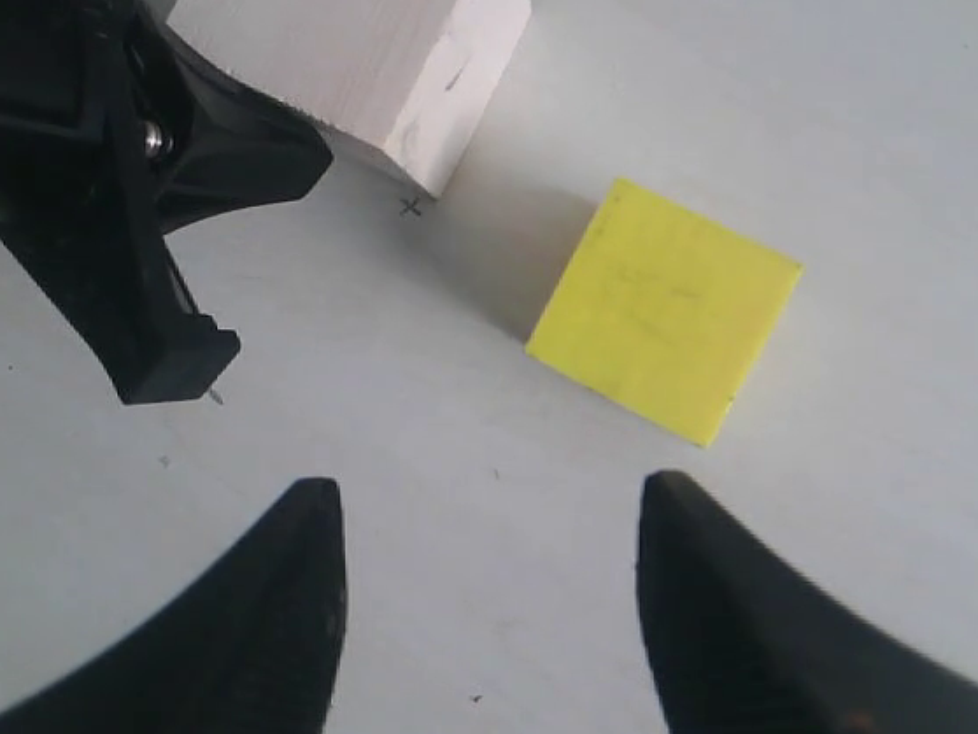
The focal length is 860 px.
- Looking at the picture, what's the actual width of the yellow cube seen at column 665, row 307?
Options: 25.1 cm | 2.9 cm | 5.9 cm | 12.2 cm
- 5.9 cm
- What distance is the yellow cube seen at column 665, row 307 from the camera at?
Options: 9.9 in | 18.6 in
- 9.9 in
